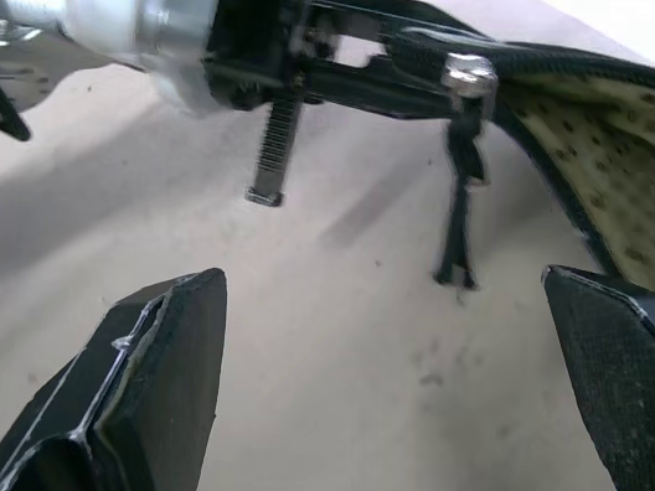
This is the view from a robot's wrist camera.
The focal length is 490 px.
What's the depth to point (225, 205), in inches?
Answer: 9.0 inches
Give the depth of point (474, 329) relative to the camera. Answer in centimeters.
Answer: 17.3 centimeters
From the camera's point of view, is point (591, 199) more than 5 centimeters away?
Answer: Yes
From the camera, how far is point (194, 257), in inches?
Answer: 8.7 inches
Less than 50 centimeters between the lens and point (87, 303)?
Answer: Yes
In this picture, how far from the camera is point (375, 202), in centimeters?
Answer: 20.6 centimeters
